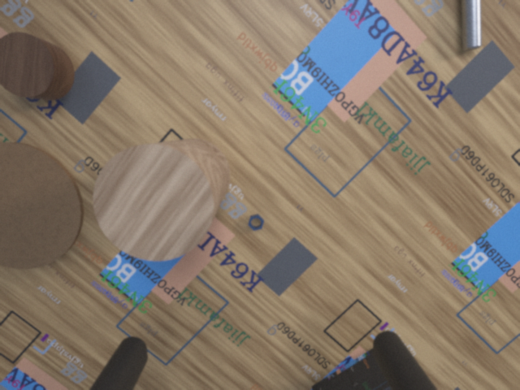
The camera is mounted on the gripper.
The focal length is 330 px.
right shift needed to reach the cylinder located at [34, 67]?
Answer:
no
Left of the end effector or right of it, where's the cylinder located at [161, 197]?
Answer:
That's left.
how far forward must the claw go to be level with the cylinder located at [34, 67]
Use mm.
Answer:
Around 67 mm to go.
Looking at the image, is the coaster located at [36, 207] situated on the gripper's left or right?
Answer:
Hmm, left.
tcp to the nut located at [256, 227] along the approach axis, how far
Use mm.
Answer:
Roughly 89 mm ahead of the tips.
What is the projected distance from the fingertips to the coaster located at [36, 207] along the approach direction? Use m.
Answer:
Roughly 0.087 m.
